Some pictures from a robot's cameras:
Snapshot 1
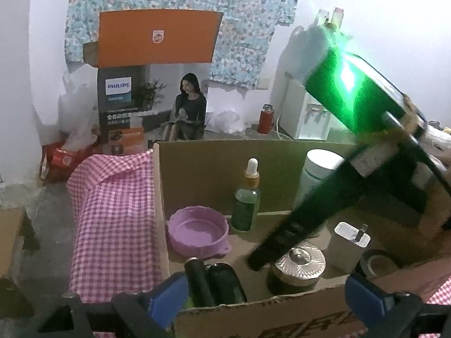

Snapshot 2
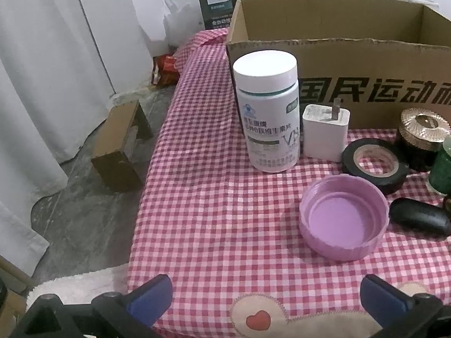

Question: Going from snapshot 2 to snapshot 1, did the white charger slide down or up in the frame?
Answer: Down.

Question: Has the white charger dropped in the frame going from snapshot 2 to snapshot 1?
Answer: Yes.

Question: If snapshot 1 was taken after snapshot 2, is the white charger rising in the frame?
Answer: No.

